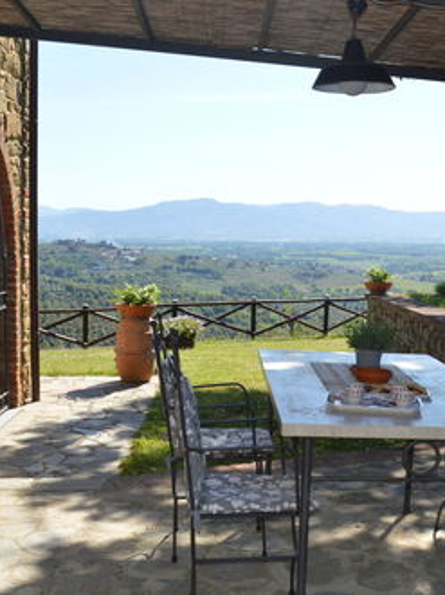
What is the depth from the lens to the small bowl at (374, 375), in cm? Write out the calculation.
Edge pixels: (351, 373), (392, 375)
Actual span across the line of sight ≈ 20.3 cm
Span in pixels = √((392 - 351)² + (375 - 373)²) = 41 px
Focal length ≈ 790 px
Distance = focal length · actual span / span in pixels = 790 · 20.3 / 41 = 391.1 cm
